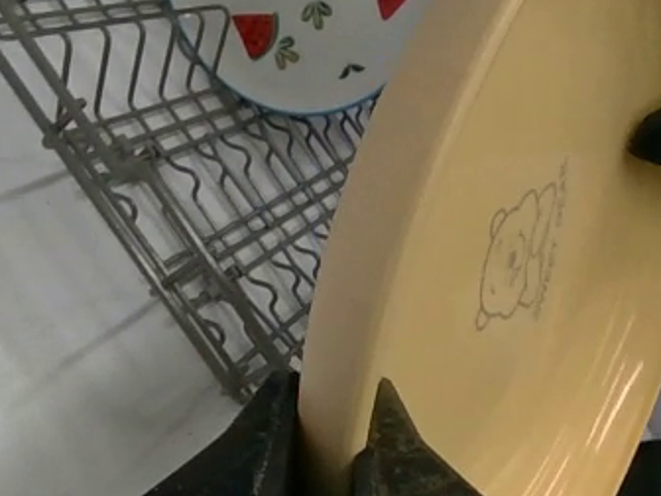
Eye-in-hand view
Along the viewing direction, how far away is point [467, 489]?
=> 8.7 centimeters.
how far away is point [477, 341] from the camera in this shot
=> 18.3 centimeters.
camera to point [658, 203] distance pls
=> 23.9 centimeters.
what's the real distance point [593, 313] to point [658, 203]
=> 4.1 centimeters.
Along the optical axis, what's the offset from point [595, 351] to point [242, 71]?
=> 30.6 centimeters.
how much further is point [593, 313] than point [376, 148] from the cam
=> 12.4 centimeters.
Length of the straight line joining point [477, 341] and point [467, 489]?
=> 9.8 centimeters.
